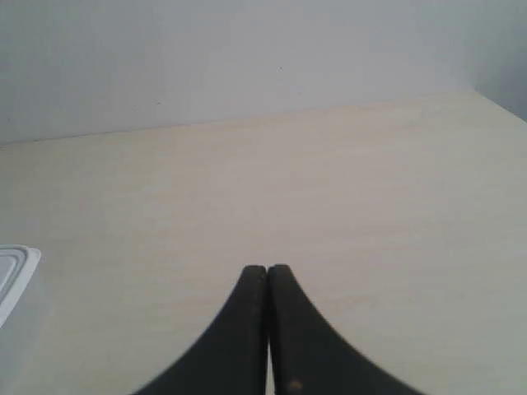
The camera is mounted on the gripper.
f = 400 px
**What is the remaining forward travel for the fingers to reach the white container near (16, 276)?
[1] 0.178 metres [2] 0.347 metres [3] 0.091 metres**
1

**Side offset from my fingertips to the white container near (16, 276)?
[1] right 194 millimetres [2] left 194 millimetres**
2

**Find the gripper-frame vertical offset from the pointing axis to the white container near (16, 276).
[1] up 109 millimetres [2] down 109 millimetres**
2

